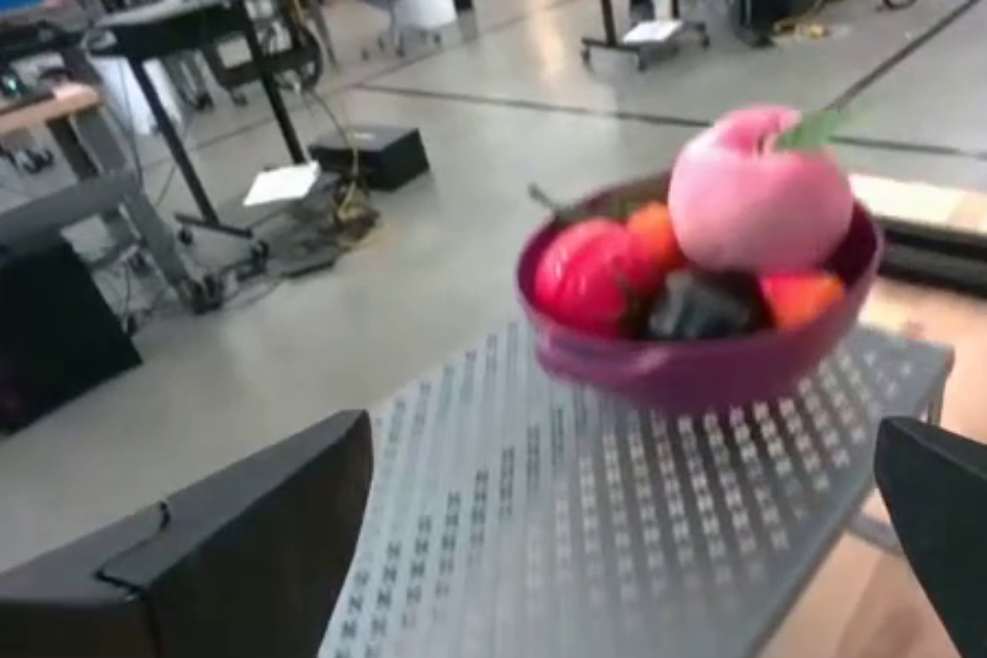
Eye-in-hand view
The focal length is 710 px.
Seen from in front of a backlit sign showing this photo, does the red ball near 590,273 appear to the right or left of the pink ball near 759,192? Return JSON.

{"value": "left"}

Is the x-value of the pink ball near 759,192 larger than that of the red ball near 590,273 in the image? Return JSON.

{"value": "yes"}

